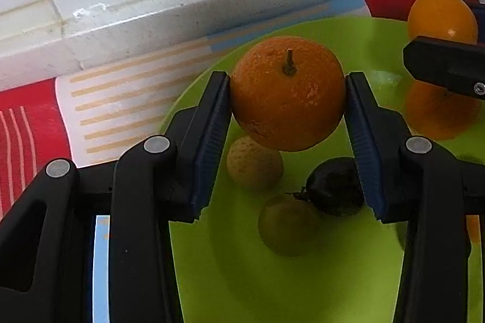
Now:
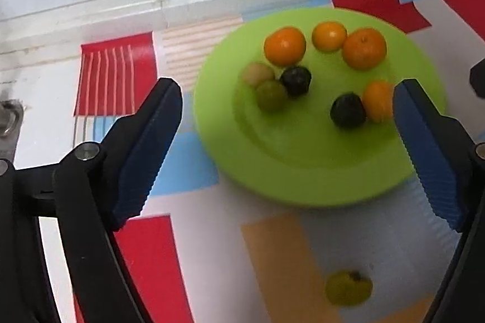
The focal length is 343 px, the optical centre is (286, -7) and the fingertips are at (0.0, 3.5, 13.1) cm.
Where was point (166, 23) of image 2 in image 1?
[78, 62]
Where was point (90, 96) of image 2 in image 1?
out of view
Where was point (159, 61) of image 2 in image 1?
[72, 132]
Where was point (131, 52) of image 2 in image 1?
[27, 116]
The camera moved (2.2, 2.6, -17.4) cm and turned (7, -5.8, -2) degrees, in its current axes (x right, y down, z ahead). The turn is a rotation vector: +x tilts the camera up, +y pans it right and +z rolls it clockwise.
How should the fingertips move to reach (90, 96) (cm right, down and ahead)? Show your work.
Same point in image 1: out of view, so can't triangulate
Depth by eye ≈ 28.0 cm
Right of the camera ≈ -18.9 cm
Down from the camera ≈ 9.9 cm
Offset = (right, down, depth) - fingertips = (-18.9, 9.9, 28.0) - (0.0, 3.5, 13.1) = (-18.9, 6.4, 14.9) cm
Between the fingers? no
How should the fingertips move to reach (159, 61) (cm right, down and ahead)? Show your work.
Same point in image 1: (72, 132)
Lens distortion: too large to triangulate
Depth by eye ≈ 32.7 cm
Right of the camera ≈ -12.9 cm
Down from the camera ≈ 6.9 cm
Offset = (right, down, depth) - fingertips = (-12.9, 6.9, 32.7) - (0.0, 3.5, 13.1) = (-12.9, 3.4, 19.6) cm
Between the fingers? no
